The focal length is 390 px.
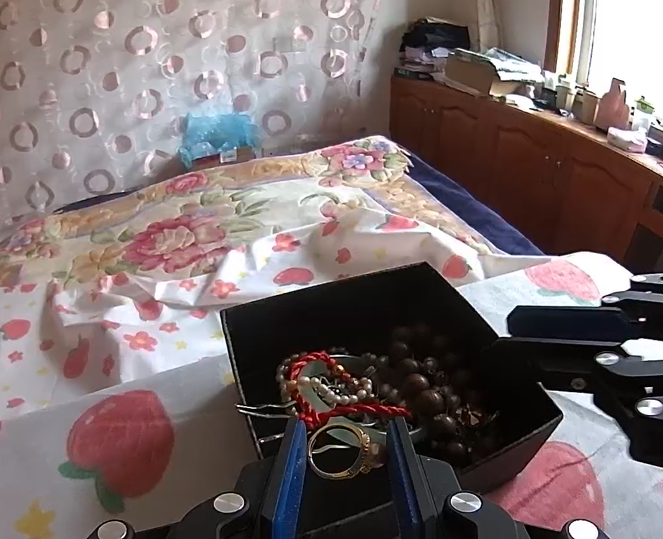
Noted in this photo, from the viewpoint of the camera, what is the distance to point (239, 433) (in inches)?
7.89

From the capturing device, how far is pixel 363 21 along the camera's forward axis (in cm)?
175.9

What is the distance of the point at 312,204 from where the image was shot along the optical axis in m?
1.057

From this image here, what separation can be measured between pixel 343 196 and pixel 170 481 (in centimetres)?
99.6

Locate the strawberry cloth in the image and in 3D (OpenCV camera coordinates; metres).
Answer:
(120,510), at (-0.116, 0.122, 0.156)

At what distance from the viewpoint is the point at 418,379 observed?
183mm

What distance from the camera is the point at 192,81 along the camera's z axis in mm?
1660

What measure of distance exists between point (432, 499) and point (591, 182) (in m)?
1.410

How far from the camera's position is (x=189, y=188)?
1.160 meters

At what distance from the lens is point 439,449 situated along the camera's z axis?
159 millimetres

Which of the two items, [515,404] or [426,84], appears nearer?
[515,404]

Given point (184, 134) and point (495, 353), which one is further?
point (184, 134)

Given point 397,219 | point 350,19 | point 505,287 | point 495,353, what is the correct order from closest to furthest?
point 495,353, point 505,287, point 397,219, point 350,19

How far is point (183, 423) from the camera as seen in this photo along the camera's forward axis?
20.5 centimetres

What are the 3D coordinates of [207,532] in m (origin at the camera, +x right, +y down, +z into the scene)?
(-0.025, 0.050, 0.061)

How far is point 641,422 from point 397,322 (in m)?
0.165

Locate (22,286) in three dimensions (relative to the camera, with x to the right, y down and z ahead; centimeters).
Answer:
(-75.8, 0.6, 73.9)

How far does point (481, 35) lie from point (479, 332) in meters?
2.045
